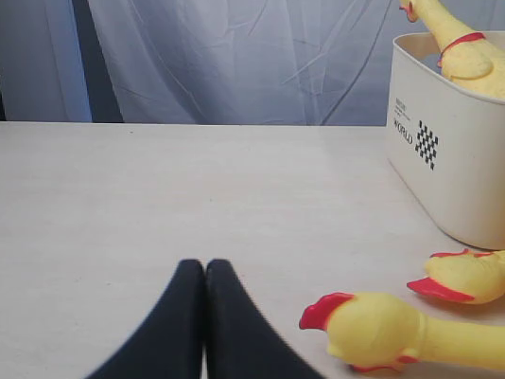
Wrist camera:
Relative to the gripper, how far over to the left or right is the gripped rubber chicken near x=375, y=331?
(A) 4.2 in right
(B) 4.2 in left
A
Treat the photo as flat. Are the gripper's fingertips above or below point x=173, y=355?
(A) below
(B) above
B
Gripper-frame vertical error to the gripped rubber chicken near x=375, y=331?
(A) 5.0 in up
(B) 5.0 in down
B
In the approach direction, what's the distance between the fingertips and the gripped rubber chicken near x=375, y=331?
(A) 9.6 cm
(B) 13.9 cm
B
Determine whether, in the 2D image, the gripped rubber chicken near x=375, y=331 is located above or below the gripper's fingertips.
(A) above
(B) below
B
